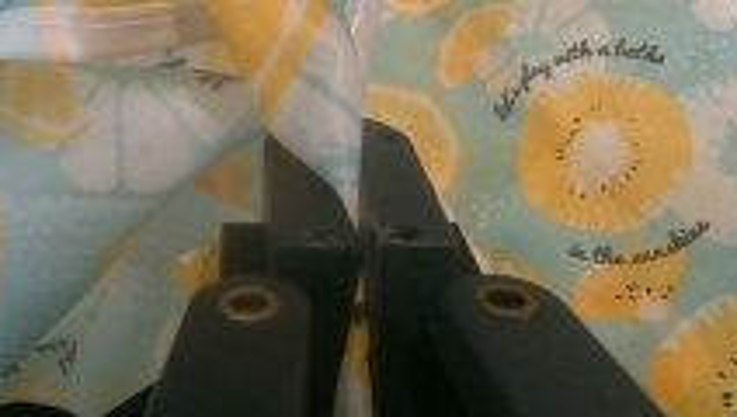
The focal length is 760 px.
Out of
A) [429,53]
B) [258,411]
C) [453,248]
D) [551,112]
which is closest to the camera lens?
[258,411]

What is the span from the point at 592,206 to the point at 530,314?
151mm

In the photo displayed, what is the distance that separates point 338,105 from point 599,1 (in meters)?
0.16

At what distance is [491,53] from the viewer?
0.24 metres

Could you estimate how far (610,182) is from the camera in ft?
0.71

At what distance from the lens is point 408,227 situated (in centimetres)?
8.3

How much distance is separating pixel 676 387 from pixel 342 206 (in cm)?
13.3

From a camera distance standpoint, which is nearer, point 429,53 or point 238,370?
point 238,370

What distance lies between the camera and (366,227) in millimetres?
86

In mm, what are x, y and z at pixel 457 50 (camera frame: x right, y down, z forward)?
(28, -52, 249)

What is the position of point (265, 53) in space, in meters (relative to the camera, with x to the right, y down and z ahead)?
(-0.014, -0.021, 0.103)

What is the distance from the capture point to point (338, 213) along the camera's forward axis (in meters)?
0.09

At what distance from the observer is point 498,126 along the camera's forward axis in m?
0.24

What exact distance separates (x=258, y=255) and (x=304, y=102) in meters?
0.02

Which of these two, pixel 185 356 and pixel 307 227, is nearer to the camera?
pixel 185 356

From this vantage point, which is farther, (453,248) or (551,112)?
(551,112)

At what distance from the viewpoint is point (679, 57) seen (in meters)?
0.22

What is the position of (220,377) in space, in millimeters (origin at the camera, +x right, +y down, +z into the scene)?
(-12, 14, 62)

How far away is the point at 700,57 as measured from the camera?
0.720ft

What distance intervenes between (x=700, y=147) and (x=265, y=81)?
149mm

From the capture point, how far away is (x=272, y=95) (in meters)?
0.10

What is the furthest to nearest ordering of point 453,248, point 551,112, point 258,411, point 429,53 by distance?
point 429,53
point 551,112
point 453,248
point 258,411
